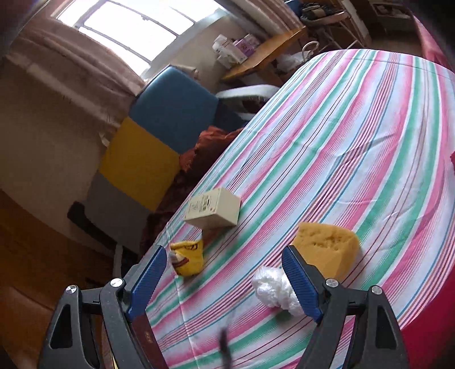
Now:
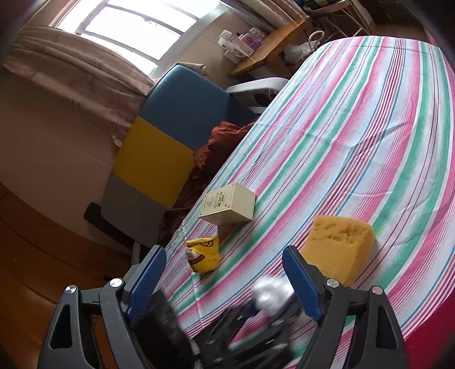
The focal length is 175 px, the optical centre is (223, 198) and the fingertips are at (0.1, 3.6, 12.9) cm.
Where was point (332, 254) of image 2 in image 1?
[316, 260]
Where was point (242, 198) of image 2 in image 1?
[228, 203]
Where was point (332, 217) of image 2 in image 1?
[317, 224]
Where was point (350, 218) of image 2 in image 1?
[335, 226]
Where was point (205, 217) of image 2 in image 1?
[190, 221]
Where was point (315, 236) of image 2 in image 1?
[300, 242]
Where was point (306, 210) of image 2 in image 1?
[292, 216]
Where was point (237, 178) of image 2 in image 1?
[223, 183]
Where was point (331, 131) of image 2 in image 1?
[318, 140]
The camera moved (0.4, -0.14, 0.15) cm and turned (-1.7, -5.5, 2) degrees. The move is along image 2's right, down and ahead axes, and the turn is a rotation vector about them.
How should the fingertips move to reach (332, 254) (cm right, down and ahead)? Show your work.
Match in image 1: (316, 260)
Lens distortion: too large to triangulate
Depth ≈ 13.1 cm
Right of the camera ≈ 9.9 cm
Down from the camera ≈ 5.1 cm
From the fingertips = (right, down, depth) − fingertips = (9.9, 5.1, 13.1) − (0.1, 3.6, 12.9) = (9.8, 1.5, 0.2) cm
Between the fingers? no
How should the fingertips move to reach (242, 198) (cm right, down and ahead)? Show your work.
Match in image 1: (228, 203)
Lens distortion: small
Without the rotation = (228, 203) rotated by (1.7, 5.5, -2) degrees = (245, 197)
Parallax in x = 245 − 242 = 3 px, too small to triangulate
Depth ≈ 29.0 cm
Right of the camera = (x − centre x) × depth / focal length = (242 − 223) × 29.0 / 175 = 3.1 cm
Down from the camera = (y − centre y) × depth / focal length = (198 − 198) × 29.0 / 175 = 0.0 cm
From the fingertips = (right, down, depth) − fingertips = (3.1, 0.0, 29.0) − (0.1, 3.6, 12.9) = (3.0, -3.6, 16.1) cm
Between the fingers? no
